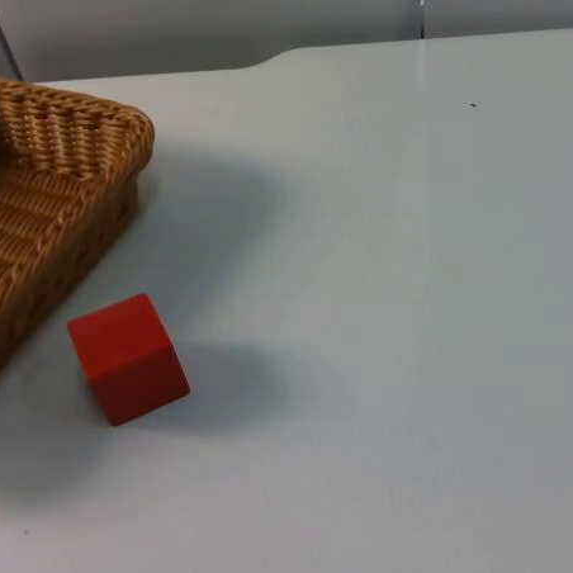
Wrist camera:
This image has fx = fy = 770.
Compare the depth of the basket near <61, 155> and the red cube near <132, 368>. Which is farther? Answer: Comparing the red cube near <132, 368> and the basket near <61, 155>, the more distant object is the basket.
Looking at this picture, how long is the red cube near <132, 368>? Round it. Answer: End to end, the red cube near <132, 368> spans about 7 cm.
